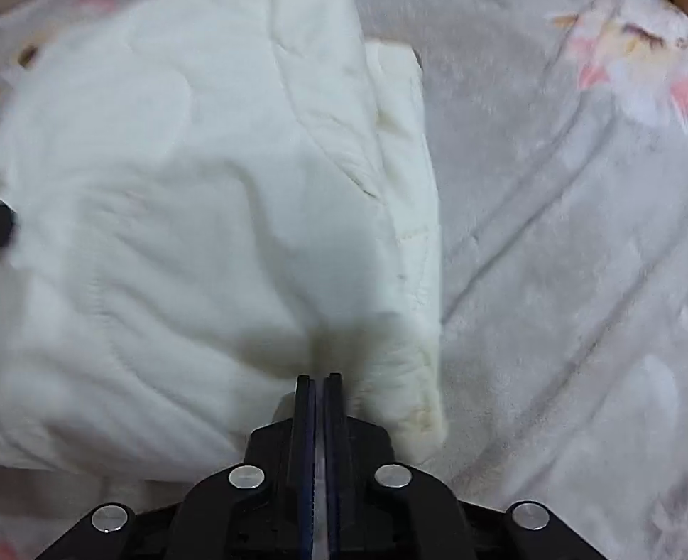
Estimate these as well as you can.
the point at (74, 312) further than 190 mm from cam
no
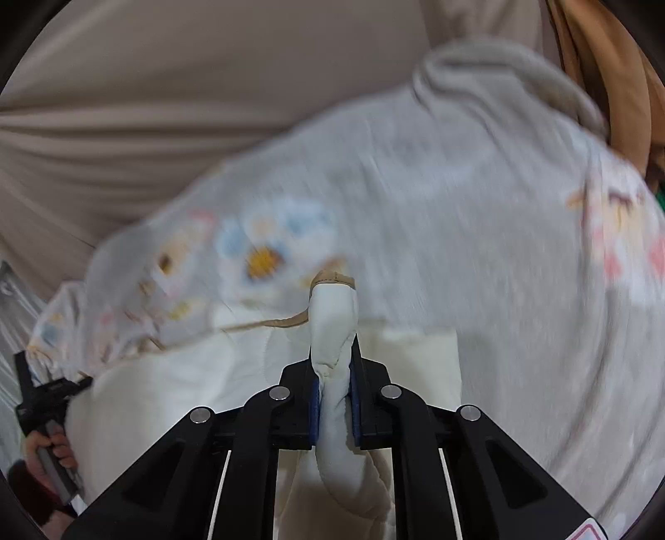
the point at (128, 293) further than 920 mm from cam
no
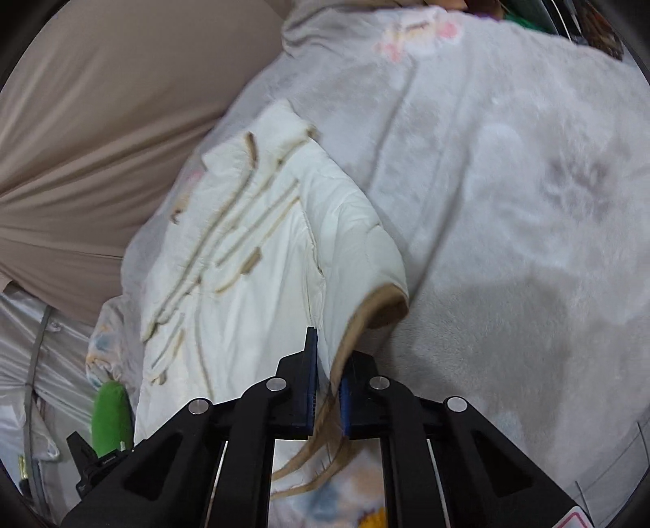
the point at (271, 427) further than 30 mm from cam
yes
